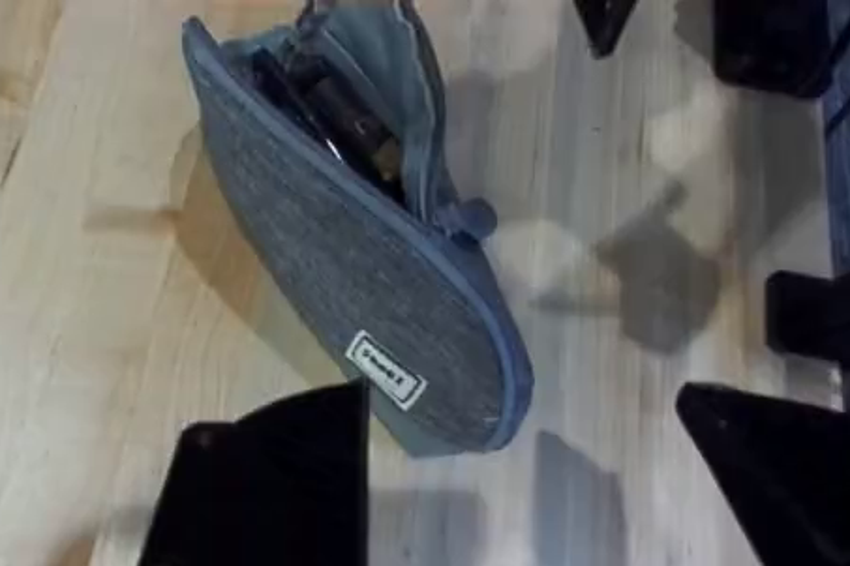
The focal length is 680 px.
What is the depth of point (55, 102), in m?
0.365
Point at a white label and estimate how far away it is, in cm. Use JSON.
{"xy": [396, 381], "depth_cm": 29.6}
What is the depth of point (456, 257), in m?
0.266
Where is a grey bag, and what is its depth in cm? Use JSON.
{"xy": [374, 261], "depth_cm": 26.9}
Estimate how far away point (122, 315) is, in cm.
33.4
